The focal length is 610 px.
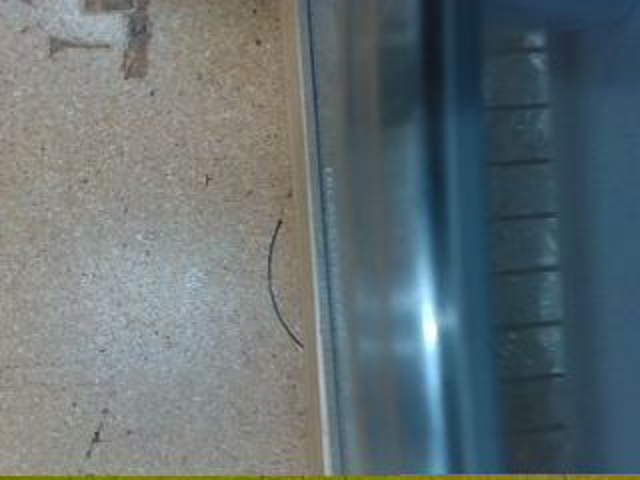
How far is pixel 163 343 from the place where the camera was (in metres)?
0.318

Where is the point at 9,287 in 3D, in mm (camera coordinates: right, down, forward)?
(-158, 24, 304)

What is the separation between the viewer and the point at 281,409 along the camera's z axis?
0.331 m

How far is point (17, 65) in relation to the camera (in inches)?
11.70

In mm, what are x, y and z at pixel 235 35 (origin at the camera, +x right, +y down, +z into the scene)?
(-48, -103, 314)

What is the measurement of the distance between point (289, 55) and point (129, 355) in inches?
6.90

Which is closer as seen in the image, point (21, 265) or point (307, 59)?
point (307, 59)

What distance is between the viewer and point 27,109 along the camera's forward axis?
300 mm

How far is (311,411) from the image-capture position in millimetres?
334

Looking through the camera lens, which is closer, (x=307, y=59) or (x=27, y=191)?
(x=307, y=59)

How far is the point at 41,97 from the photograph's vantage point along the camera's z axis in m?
0.300

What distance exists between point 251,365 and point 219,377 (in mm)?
18

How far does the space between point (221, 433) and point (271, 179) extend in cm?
13.7

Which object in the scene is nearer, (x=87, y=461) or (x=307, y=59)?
(x=307, y=59)

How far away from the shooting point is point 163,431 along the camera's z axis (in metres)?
0.321

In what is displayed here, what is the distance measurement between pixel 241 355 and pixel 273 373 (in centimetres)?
2.0

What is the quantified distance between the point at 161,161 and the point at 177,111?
0.027 metres

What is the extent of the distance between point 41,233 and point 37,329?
4.8 cm

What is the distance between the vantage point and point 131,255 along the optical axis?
31.3 cm

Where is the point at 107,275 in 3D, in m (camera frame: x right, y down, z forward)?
(-0.113, 0.019, 0.311)

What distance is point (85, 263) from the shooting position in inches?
12.16
